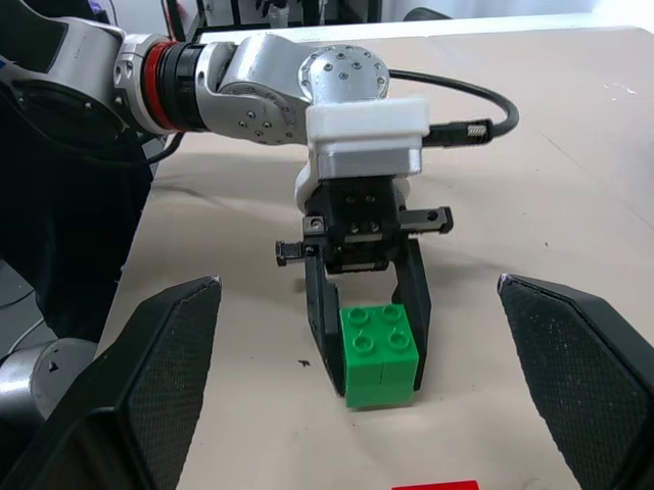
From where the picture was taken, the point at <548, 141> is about 15 inches away.
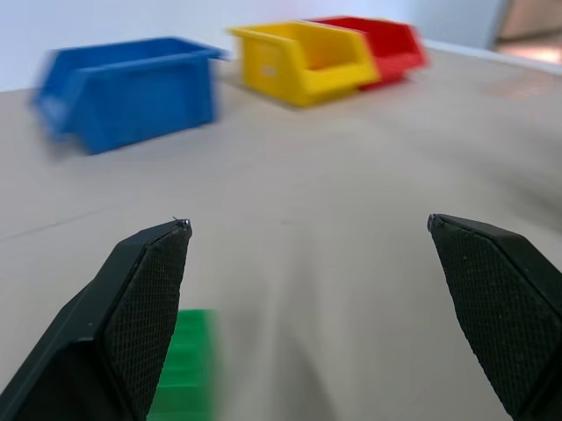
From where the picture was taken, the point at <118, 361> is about 2 inches away.
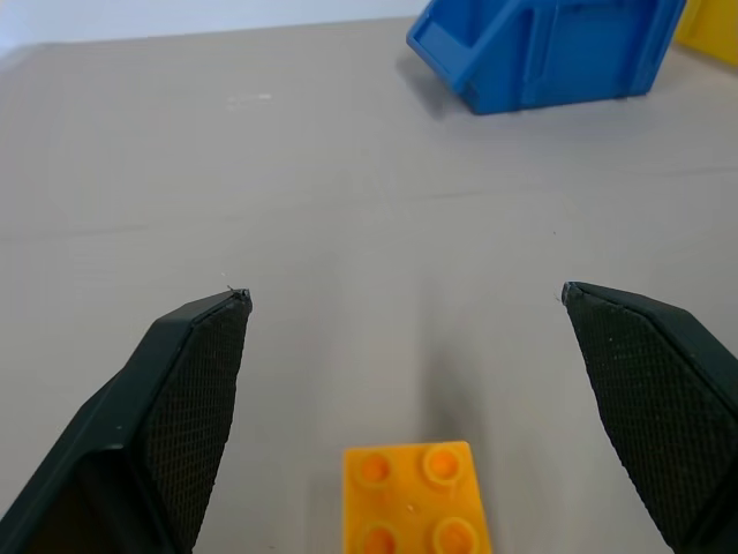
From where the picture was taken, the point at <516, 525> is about 5 inches away.
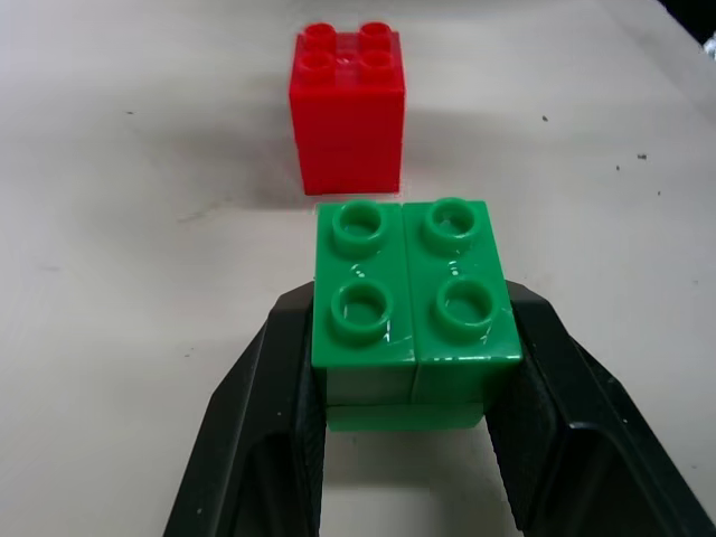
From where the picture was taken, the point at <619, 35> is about 8 inches away.
